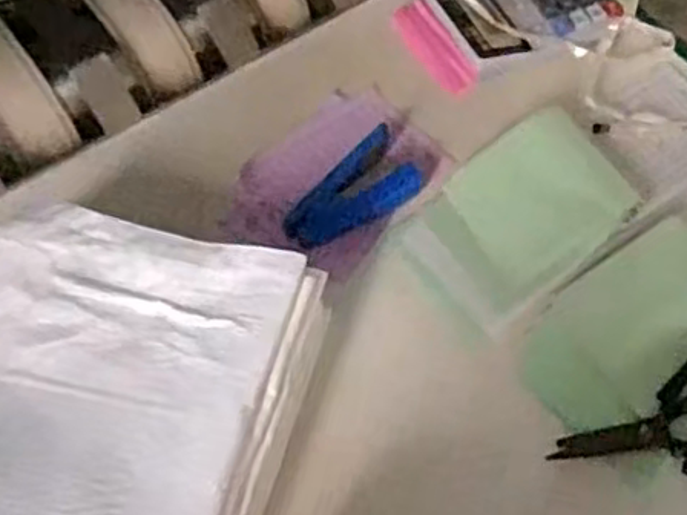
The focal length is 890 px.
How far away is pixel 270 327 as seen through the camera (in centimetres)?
56.7

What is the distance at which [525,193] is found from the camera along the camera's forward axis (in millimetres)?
646

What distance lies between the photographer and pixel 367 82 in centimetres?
74.4

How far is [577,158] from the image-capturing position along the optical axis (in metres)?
0.645

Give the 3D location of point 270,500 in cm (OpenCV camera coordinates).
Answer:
(-3.8, 14.4, 58.7)

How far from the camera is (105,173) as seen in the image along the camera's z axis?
0.715 meters

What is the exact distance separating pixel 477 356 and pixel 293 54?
30.8cm

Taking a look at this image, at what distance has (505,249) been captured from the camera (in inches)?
25.12

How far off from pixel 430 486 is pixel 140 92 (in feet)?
1.307

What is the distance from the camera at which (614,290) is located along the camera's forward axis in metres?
0.614

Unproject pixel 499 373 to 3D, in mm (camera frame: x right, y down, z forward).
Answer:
(109, 76, 607)

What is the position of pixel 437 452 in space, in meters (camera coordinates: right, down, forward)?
(0.065, 0.123, 0.593)

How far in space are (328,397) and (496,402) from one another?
0.361 feet

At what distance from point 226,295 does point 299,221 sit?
0.345 feet

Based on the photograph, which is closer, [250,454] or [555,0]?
[250,454]

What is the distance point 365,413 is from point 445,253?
125 mm

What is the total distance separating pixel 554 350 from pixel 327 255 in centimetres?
18.0

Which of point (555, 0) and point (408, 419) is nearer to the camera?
point (408, 419)

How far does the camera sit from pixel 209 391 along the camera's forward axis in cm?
55.6

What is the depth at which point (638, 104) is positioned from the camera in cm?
72.5
